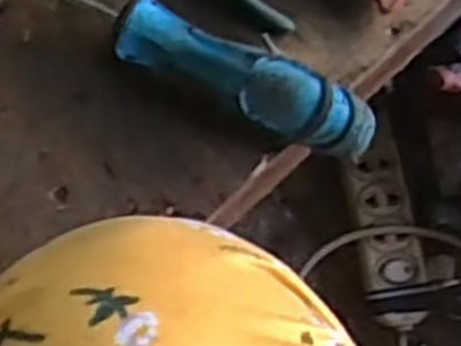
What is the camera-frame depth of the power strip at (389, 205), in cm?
67.1
